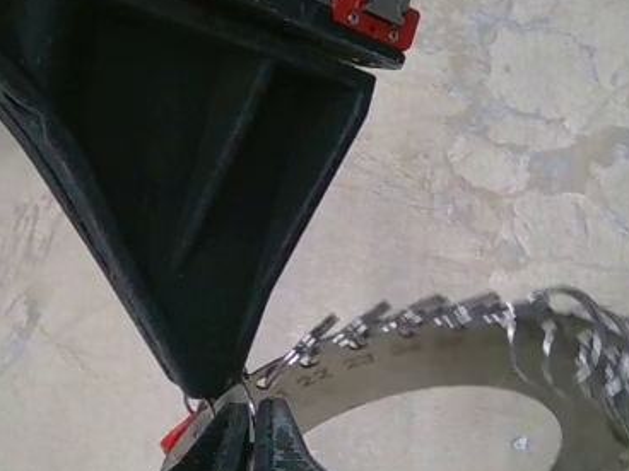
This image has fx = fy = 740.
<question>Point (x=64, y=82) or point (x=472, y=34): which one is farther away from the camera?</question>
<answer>Point (x=472, y=34).</answer>
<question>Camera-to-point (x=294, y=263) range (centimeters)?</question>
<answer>~34.2 centimeters.</answer>
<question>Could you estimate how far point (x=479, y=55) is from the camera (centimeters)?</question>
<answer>~37.4 centimeters.</answer>
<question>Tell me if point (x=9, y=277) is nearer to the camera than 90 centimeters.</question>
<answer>Yep.</answer>
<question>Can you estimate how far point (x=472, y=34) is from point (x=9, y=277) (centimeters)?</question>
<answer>~28.2 centimeters.</answer>
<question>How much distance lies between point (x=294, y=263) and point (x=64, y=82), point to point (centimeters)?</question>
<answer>~22.7 centimeters.</answer>
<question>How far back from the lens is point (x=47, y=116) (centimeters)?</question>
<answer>~11.9 centimeters.</answer>
